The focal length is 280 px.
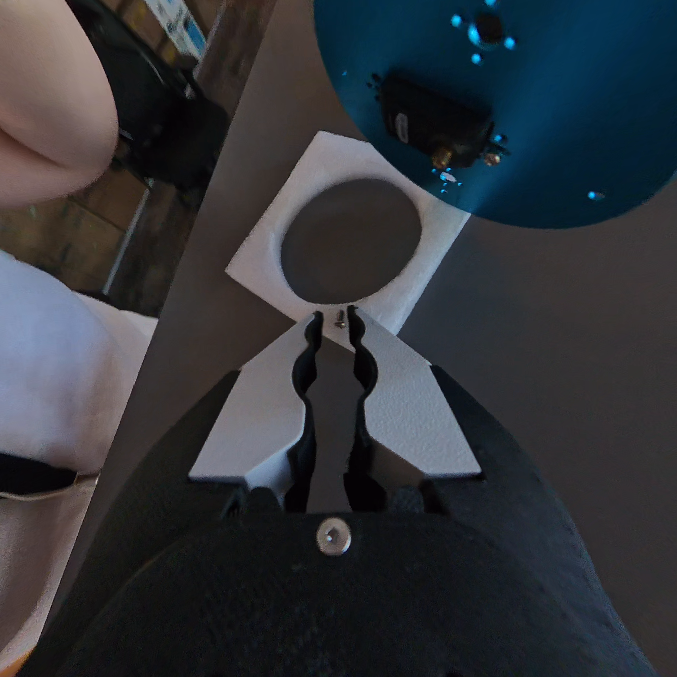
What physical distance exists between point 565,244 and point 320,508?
183 mm

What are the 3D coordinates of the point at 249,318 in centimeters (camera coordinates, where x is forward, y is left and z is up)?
(18.8, 5.9, 1.3)

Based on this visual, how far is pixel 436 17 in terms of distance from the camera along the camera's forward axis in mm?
70

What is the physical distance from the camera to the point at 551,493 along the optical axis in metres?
0.060

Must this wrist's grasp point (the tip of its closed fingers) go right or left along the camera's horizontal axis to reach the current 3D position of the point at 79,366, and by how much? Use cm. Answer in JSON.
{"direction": "left", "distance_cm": 21.5}

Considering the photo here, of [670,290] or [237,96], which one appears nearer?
[670,290]

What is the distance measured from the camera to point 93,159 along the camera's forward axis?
0.259 metres

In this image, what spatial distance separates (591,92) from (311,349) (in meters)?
0.099

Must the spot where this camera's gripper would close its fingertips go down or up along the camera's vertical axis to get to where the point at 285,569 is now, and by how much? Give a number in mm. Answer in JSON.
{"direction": "down", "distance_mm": 51}

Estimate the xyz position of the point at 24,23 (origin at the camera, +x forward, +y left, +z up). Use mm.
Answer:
(175, 194, 195)

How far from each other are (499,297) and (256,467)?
14.1 centimetres

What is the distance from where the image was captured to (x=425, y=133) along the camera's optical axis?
97mm

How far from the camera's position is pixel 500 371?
5.41 inches

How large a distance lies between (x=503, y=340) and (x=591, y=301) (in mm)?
43

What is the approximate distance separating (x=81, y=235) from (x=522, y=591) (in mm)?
2657

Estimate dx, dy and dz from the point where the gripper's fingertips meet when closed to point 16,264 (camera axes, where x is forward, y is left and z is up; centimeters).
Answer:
(8.3, 26.7, 4.8)

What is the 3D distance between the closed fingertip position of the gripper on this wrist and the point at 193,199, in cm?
236.3

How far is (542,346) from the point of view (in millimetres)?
135

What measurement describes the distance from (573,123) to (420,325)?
0.316 ft

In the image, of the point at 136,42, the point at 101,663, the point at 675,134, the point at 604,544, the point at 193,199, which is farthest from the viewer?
the point at 193,199

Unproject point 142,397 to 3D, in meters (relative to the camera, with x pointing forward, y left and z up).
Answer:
(0.194, 0.134, -0.041)

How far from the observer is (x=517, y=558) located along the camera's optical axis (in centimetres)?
4.8

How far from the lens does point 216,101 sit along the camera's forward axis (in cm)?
234.6

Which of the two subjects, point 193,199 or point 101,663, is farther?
point 193,199

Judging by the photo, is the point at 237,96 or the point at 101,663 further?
the point at 237,96

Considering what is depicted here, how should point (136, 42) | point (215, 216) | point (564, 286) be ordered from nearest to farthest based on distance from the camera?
point (564, 286), point (215, 216), point (136, 42)

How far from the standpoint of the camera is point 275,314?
183 millimetres
